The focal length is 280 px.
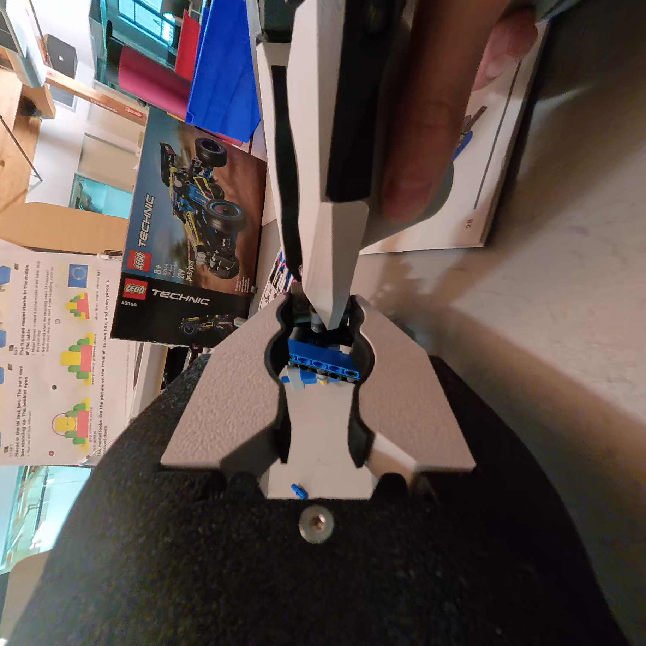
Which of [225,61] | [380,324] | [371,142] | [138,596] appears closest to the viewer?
[138,596]

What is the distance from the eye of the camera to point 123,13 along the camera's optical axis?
4.703 meters

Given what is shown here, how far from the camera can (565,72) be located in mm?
109

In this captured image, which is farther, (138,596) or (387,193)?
(387,193)

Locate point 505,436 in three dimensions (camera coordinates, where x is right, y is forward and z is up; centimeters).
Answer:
(4.5, 7.0, -2.8)

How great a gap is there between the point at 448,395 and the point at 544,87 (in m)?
0.129

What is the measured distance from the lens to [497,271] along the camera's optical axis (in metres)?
0.118

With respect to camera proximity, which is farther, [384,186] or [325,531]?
[384,186]

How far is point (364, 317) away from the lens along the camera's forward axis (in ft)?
0.379

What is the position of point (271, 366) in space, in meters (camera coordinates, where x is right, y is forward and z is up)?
(-0.017, 0.093, -0.014)

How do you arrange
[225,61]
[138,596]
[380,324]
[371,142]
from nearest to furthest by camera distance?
[138,596] → [371,142] → [380,324] → [225,61]

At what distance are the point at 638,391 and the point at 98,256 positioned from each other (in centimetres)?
50.4

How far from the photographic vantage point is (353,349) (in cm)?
10.7

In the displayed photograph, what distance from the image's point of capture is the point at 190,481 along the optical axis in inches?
2.32

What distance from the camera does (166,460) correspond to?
6.3cm

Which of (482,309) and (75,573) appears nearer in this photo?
(75,573)

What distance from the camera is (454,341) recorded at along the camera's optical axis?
0.421 ft

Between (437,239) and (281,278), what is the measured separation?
0.187 meters

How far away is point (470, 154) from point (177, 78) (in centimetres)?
57.8

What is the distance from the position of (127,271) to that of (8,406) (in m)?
0.275

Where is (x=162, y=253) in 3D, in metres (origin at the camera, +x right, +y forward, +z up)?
(-0.175, 0.311, 0.076)

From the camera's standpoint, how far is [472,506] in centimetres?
5.6

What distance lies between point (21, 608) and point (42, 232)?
1.916 m
